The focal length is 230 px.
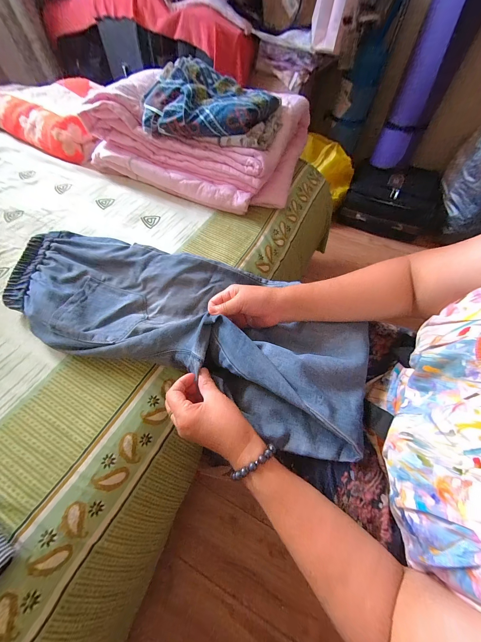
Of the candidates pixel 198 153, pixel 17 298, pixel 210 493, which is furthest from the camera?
pixel 210 493

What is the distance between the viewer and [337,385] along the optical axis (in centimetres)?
33.7

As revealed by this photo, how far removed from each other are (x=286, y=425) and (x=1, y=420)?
422 mm

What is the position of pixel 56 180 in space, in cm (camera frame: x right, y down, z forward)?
(-52.9, -40.4, 66.7)

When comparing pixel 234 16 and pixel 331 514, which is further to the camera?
pixel 234 16

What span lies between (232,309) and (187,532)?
67.8cm

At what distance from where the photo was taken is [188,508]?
66.7 cm

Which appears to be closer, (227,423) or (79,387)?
(227,423)

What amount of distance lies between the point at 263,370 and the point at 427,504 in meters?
0.20

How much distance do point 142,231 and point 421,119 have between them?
1.49 m

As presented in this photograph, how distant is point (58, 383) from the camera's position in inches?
14.96

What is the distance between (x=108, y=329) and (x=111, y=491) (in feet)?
0.78

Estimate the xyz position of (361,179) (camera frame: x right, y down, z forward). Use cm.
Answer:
(63.0, -73.8, 121.4)

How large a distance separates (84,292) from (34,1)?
6.160 feet

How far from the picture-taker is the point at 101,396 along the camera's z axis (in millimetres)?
376

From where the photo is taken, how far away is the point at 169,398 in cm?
29.6

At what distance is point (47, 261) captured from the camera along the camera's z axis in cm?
43.2

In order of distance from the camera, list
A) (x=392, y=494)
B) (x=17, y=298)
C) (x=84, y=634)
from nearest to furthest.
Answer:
1. (x=392, y=494)
2. (x=84, y=634)
3. (x=17, y=298)

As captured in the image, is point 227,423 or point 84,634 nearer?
point 227,423

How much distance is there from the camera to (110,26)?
106.0 centimetres

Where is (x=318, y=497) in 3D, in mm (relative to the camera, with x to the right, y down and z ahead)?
(90, 204, 269)

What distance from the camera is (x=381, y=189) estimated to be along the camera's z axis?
3.901 ft

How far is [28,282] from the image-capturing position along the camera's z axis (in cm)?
41.2
